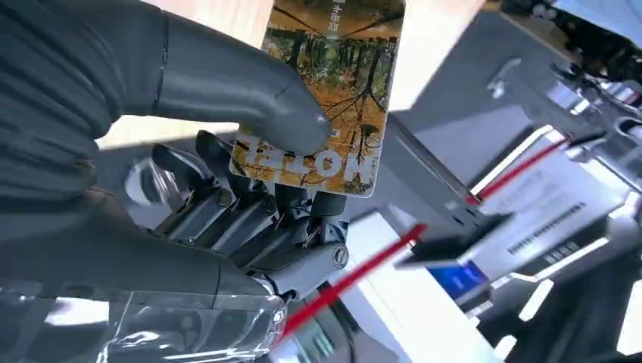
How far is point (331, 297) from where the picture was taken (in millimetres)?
1254

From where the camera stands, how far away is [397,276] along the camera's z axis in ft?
11.592

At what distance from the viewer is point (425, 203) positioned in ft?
4.217

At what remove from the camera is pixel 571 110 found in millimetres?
2910

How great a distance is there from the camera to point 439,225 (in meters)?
1.268

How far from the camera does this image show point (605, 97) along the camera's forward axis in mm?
1711
